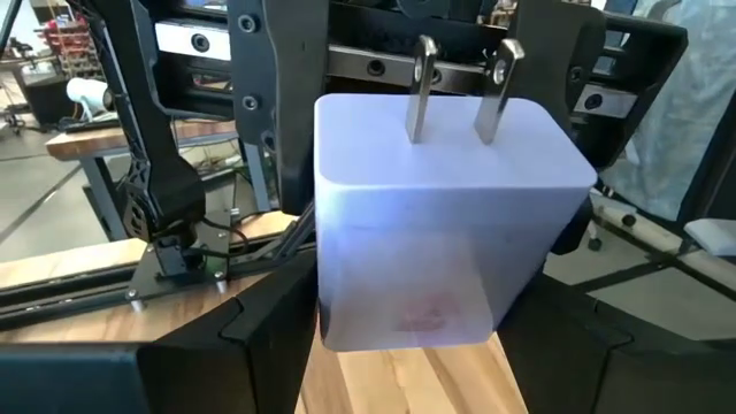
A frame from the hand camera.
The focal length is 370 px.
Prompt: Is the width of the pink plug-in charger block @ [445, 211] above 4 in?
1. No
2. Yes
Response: 1. No

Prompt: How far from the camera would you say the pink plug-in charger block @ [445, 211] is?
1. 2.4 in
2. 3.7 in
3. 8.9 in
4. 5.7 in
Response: 1. 2.4 in

